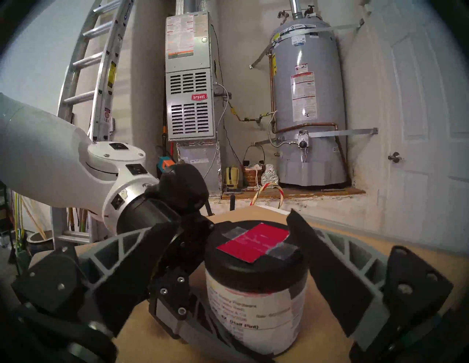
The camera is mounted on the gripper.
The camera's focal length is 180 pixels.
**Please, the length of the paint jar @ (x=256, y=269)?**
I'd guess 8.9 cm.

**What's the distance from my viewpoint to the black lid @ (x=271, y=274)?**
9.0 cm.

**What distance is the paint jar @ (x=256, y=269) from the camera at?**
9.2 cm from the camera.

